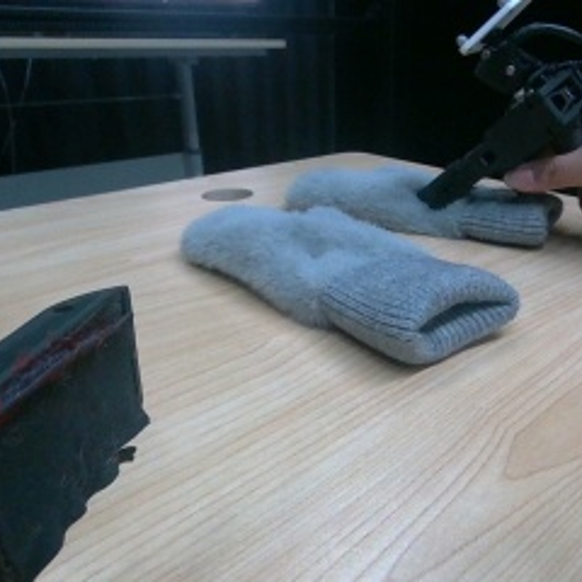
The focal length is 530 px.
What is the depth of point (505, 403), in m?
0.219
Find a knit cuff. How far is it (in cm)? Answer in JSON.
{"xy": [418, 306], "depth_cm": 23.6}
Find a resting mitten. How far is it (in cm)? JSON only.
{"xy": [338, 272], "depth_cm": 27.3}
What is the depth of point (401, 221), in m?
0.415
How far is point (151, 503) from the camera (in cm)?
17.0
